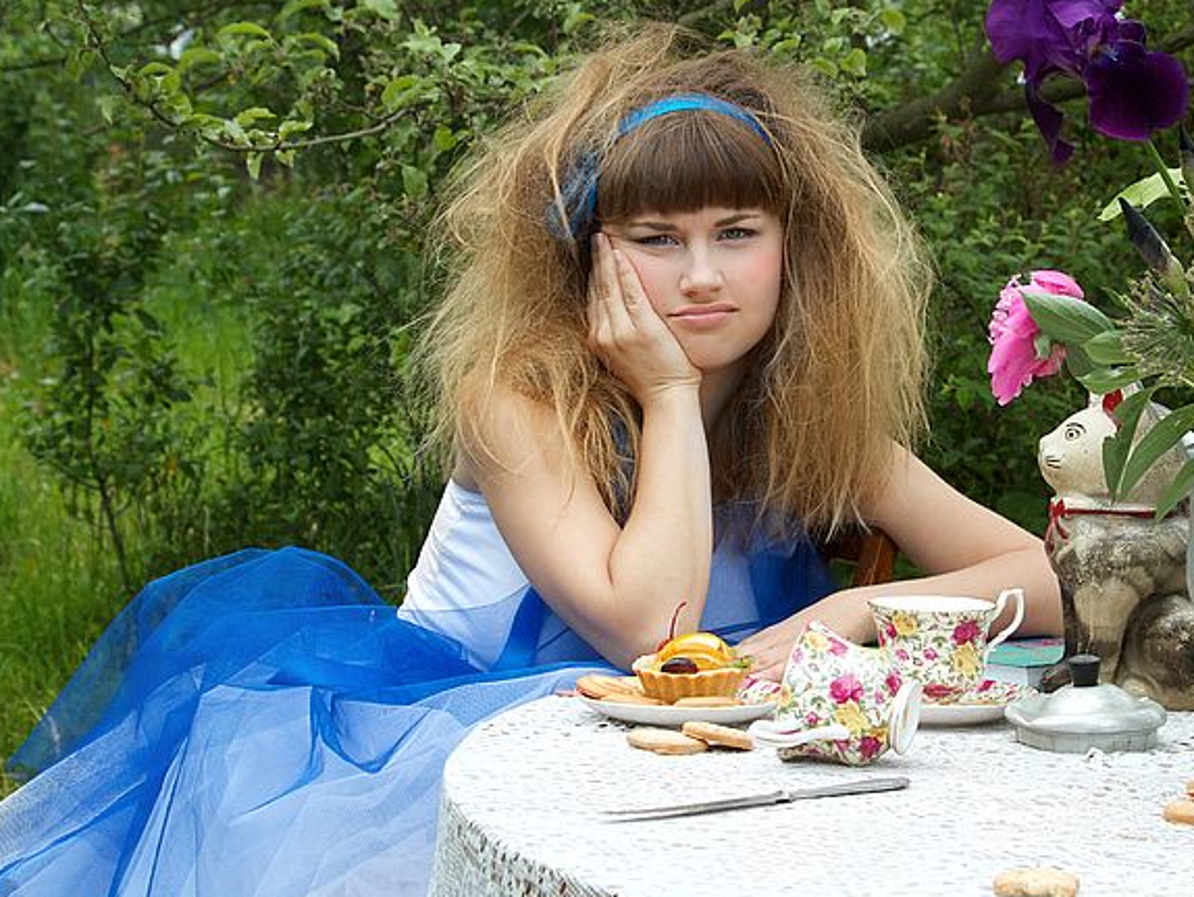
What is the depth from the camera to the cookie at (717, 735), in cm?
188.6
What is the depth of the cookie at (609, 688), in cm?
203.5
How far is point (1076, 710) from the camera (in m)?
1.883
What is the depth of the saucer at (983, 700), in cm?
198.4
